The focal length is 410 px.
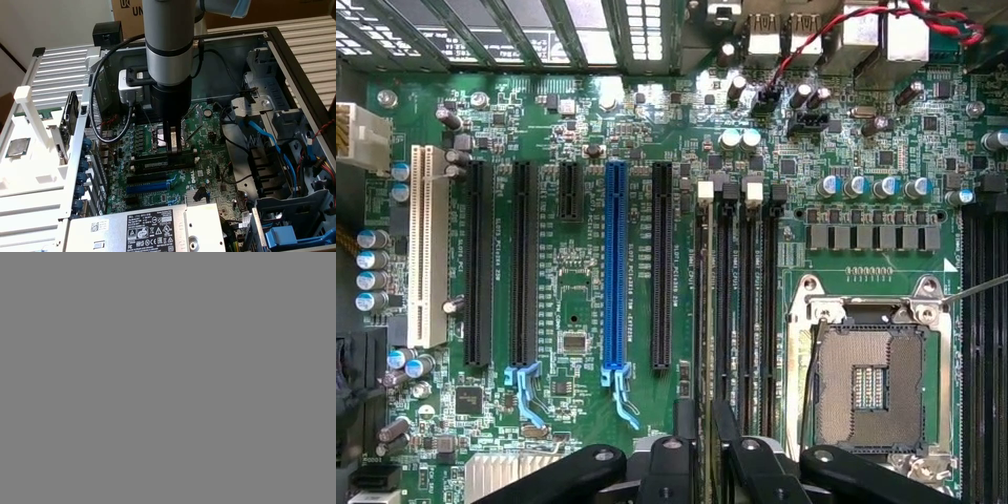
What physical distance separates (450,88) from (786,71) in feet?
0.510

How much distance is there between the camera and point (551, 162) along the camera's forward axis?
19.0 centimetres

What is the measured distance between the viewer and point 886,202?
191 millimetres

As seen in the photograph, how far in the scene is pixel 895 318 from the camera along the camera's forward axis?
0.189 metres

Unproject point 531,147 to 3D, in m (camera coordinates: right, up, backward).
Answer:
(-0.064, 0.050, -0.189)

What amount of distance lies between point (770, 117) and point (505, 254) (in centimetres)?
13.8

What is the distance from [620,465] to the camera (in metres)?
0.099

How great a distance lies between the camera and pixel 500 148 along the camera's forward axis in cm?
18.8

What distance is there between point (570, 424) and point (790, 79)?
18.9 cm

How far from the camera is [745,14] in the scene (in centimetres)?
17.4

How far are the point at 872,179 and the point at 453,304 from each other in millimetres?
197

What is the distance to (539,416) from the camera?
0.615 ft

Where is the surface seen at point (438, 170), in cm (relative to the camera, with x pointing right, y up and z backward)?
(-10.0, 3.7, -17.6)

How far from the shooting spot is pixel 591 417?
0.188 meters

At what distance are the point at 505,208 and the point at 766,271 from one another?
0.123 metres

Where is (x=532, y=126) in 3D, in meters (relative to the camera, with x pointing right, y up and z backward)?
(-0.064, 0.060, -0.189)

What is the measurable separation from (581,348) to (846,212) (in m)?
0.137

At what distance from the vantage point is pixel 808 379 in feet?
0.618
